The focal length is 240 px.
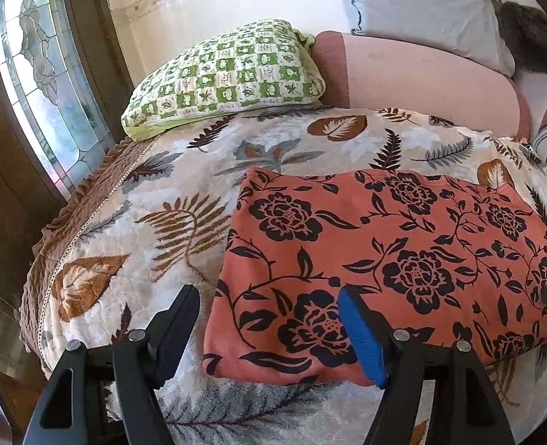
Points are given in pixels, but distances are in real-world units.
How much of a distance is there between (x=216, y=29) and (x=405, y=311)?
106.9 centimetres

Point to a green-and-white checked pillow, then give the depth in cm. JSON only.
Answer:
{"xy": [226, 75], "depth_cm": 44.6}

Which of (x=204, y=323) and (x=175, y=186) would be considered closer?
(x=204, y=323)

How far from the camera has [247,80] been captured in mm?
449

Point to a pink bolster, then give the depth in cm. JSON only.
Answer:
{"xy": [421, 79], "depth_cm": 45.8}

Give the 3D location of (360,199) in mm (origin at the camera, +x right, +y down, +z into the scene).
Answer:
(104, -27, 267)

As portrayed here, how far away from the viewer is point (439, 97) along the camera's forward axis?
0.46m

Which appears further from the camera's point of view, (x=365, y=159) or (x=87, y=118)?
(x=87, y=118)

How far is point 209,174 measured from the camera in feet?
1.24

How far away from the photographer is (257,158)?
0.40 meters

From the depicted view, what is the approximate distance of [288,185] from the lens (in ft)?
0.97

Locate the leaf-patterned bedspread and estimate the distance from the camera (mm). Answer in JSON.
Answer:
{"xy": [176, 216], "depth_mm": 312}

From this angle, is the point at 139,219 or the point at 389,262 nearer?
the point at 389,262

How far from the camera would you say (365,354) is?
0.07 meters

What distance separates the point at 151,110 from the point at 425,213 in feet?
1.92

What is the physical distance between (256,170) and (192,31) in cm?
90.3

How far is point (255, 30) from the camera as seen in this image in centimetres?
47.5

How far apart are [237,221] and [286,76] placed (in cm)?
38.5

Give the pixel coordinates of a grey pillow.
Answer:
(429, 6)

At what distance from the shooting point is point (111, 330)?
198 millimetres

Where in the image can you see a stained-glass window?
(39, 79)

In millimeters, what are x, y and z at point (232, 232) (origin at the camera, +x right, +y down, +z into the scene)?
(-40, 10, 229)
